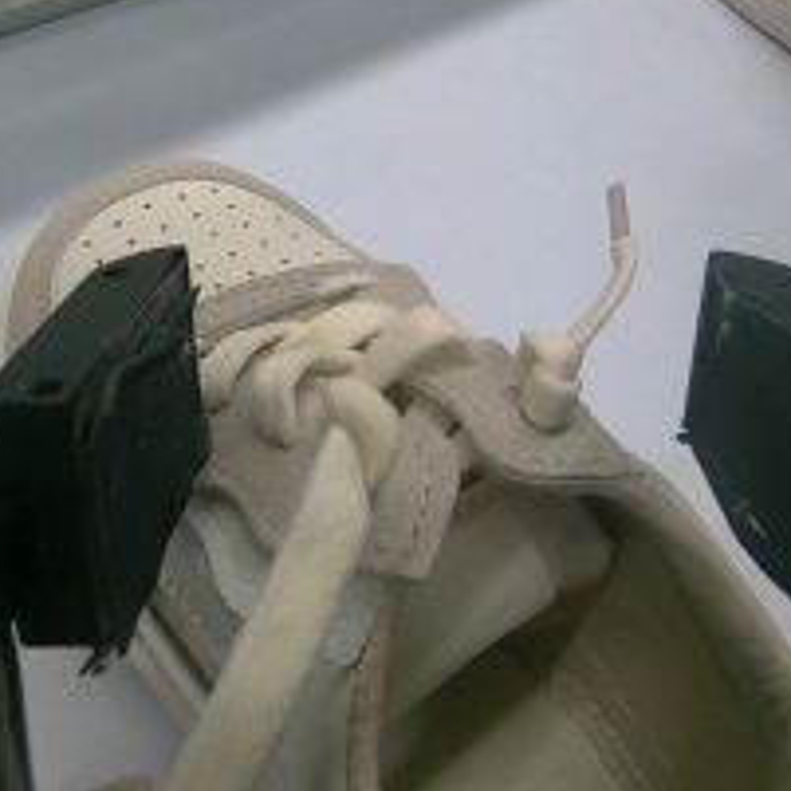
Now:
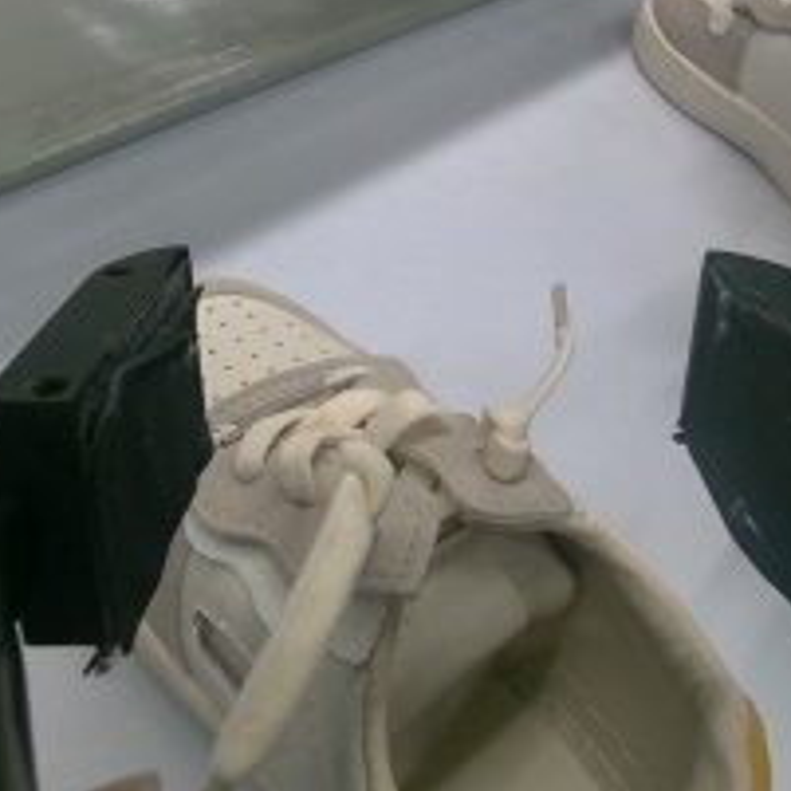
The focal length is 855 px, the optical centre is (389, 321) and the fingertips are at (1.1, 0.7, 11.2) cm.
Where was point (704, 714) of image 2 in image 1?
[781, 733]
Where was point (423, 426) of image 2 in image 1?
[440, 354]
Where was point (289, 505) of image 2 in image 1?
[263, 445]
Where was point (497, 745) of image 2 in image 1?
[501, 731]
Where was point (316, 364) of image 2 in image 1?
[308, 268]
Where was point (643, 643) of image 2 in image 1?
[693, 629]
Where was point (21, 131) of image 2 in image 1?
out of view
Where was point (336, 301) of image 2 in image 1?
[336, 194]
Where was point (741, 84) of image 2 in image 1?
out of view
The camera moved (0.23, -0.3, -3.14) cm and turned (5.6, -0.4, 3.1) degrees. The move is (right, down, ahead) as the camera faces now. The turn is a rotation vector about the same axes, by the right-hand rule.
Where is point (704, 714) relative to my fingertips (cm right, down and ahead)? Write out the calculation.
In image 1: (781, 733)
Lens distortion: small
Corrected for the turn = (781, 733) rotated by (-5.6, 0.4, -3.1) degrees = (835, 819)
Shift in x = 835 - 704 = 131 px
Pixels from centre = 835 - 389 = 446 px
Depth = (focal length * move right - pixels from centre * move ahead) / shift = (855 * 0.23 - 446 * (-3.14)) / 131 = (196.65 - (-1400.44)) / 131 = 1597.09 / 131 = 12.2 cm
Right of the camera = (x - centre x) * depth / focal length = (704 - 389) * 12.2 / 855 = 4.5 cm
Down from the camera = (y - centre y) * depth / focal length = (714 - 321) * 12.2 / 855 = 5.6 cm
From the fingertips = (right, down, depth) - fingertips = (4.5, 5.6, 12.2) - (1.1, 0.7, 11.2) = (3.4, 4.9, 1.0) cm
Between the fingers? no
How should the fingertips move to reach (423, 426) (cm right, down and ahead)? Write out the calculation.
In image 1: (440, 354)
Lens distortion: small
Corrected for the turn = (440, 354) rotated by (-5.6, 0.4, -3.1) degrees = (450, 435)
Shift in x = 450 - 423 = 27 px
Pixels from centre = 450 - 389 = 61 px
Depth = (focal length * move right - pixels from centre * move ahead) / shift = (855 * 0.23 - 61 * (-3.14)) / 27 = (196.65 - (-191.54)) / 27 = 388.19 / 27 = 14.4 cm
Right of the camera = (x - centre x) * depth / focal length = (423 - 389) * 14.4 / 855 = 0.6 cm
Down from the camera = (y - centre y) * depth / focal length = (426 - 321) * 14.4 / 855 = 1.8 cm
From the fingertips = (right, down, depth) - fingertips = (0.6, 1.8, 14.4) - (1.1, 0.7, 11.2) = (-0.5, 1.1, 3.2) cm
Between the fingers? no
